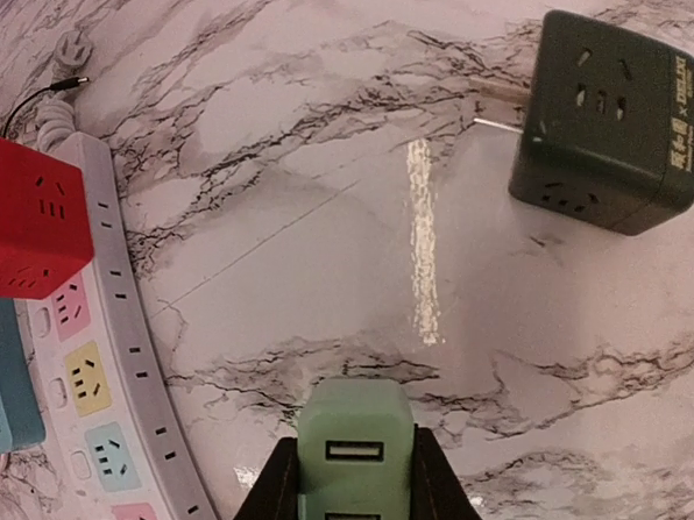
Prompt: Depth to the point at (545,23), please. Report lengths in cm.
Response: 10.0 cm.

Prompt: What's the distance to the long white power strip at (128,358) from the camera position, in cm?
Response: 17.0 cm.

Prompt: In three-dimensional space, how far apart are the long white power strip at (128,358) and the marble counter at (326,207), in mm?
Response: 119 mm.

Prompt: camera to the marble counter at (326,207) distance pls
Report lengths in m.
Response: 0.173 m.

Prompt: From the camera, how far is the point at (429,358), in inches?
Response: 6.0 in.

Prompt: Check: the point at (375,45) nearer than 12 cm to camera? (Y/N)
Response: N.

